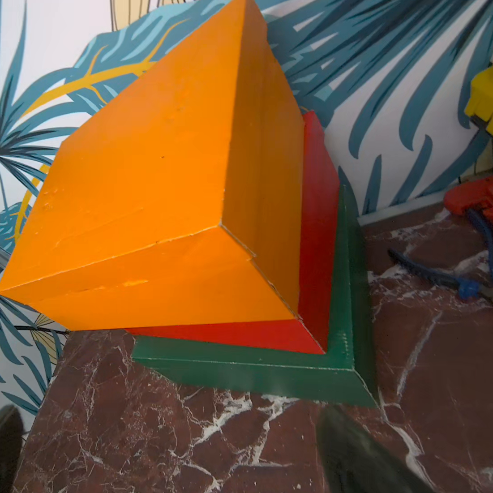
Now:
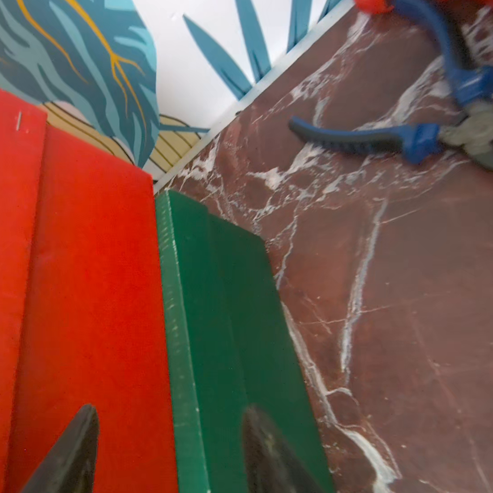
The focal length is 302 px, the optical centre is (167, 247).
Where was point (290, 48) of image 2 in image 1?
[392, 205]
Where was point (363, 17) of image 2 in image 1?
[446, 211]
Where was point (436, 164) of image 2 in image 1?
[474, 302]
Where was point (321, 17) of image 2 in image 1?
[417, 197]
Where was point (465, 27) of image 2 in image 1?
out of view
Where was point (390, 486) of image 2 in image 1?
[416, 457]
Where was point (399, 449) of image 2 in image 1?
[425, 439]
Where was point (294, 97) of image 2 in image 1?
[392, 236]
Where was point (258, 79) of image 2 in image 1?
[364, 213]
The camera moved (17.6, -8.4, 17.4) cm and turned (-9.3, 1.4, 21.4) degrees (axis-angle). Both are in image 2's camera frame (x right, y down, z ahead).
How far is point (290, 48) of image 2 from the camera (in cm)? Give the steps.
Same point in image 1: (392, 205)
Lens distortion: small, but non-square pixels can throw off triangulation
Estimated depth ≈ 32.8 cm
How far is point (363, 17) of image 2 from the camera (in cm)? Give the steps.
Same point in image 1: (446, 211)
Lens distortion: small, but non-square pixels can throw off triangulation
Estimated depth ≈ 25.0 cm
